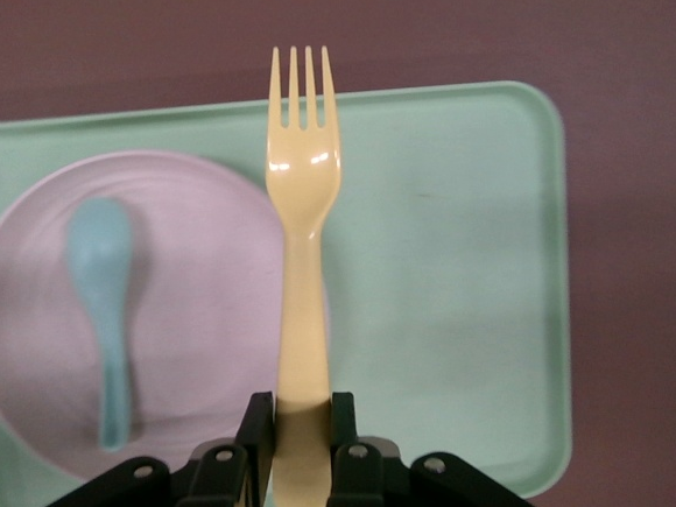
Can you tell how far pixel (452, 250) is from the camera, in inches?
It's about 11.0 in away.

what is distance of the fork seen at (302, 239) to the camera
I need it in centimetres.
That's 14.3 cm.

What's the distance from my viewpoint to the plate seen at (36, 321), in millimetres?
Around 252 mm.

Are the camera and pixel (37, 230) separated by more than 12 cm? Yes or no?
yes

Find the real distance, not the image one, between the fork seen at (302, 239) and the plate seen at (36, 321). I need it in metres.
About 0.199 m, straight-line.

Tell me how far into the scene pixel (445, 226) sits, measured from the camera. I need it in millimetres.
I'd estimate 277 mm.

